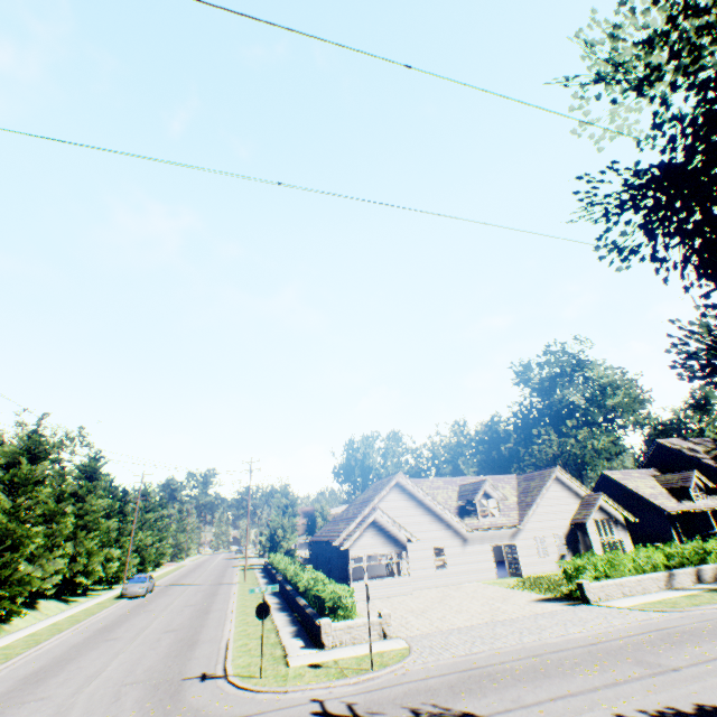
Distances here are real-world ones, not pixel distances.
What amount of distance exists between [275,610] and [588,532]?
24.8m

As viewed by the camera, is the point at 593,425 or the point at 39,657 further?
the point at 593,425

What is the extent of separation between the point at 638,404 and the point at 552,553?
210 feet

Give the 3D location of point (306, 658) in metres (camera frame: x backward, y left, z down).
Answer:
(-12.79, 1.86, 10.69)

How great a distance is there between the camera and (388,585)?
23266mm

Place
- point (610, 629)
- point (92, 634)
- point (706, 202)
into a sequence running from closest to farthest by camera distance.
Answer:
point (706, 202)
point (610, 629)
point (92, 634)

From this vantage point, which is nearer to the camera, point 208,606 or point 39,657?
point 39,657

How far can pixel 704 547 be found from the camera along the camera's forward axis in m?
21.3

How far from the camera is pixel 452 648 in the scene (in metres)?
12.8

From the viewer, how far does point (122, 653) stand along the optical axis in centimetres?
1540

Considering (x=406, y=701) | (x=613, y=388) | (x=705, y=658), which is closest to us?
(x=406, y=701)

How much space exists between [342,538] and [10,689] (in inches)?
639

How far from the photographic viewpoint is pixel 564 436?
71.2 metres

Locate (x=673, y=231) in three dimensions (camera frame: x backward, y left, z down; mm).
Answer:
(-6602, -5807, -2341)

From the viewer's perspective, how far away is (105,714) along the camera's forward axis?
9906 mm

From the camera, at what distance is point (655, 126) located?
6566 mm

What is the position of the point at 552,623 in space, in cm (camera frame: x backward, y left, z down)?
(-1459, -791, 1078)

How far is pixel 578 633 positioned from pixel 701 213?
15.0 m

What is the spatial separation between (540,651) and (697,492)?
36.9 metres

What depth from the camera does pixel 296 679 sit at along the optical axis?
433 inches

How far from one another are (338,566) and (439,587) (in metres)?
7.26

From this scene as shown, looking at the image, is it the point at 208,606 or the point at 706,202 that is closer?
the point at 706,202

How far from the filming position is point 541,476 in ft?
105
